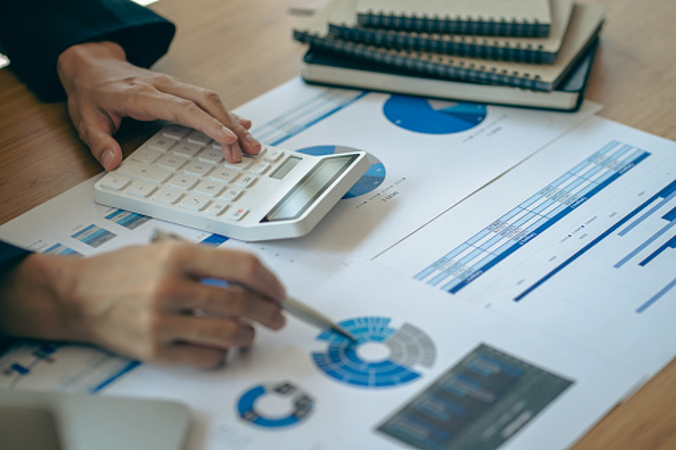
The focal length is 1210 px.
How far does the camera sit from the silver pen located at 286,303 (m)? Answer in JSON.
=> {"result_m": 0.64}
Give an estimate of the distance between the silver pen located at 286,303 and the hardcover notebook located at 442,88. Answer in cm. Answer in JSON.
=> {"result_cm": 25}
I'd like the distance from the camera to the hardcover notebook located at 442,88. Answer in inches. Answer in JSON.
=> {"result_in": 33}
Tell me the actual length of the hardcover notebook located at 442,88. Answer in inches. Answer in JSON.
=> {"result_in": 8}
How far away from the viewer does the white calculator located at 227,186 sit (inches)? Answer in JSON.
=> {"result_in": 29}
